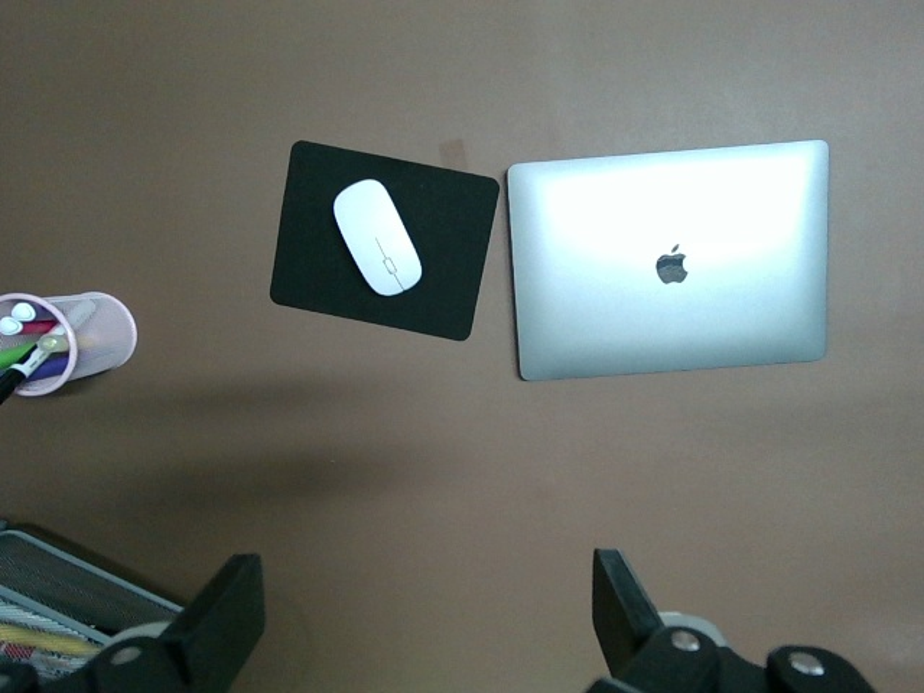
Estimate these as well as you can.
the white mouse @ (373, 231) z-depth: 52.7 centimeters.
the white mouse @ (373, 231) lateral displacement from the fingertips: Left 7.8 centimeters.
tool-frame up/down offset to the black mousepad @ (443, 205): Up 17.1 centimeters.
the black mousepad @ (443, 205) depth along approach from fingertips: 39.5 centimeters.
